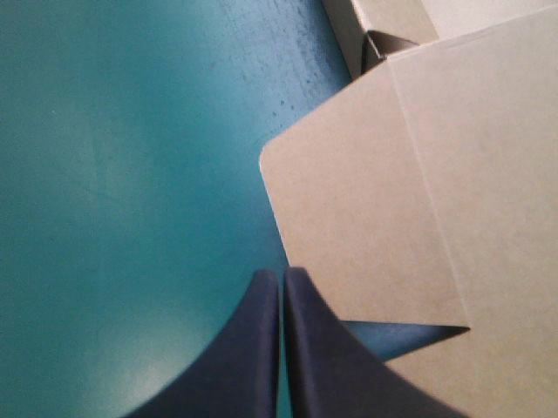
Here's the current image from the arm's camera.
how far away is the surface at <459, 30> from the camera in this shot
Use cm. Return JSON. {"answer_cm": 37.8}
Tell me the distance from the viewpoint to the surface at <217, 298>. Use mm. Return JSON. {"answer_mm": 333}
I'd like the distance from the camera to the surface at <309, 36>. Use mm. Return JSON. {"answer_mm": 394}
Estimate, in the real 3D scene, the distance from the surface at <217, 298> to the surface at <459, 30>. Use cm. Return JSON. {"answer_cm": 30.6}
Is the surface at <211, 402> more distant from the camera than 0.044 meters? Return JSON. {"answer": true}
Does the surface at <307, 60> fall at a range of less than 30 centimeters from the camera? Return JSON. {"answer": false}
